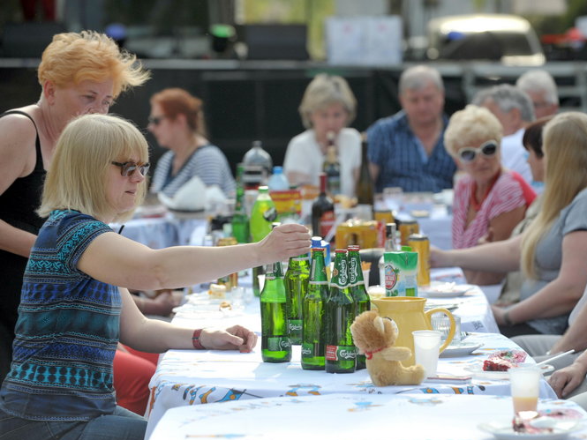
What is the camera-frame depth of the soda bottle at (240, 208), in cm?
809.4
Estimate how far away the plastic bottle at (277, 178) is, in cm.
929.7
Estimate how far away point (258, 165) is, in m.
10.922
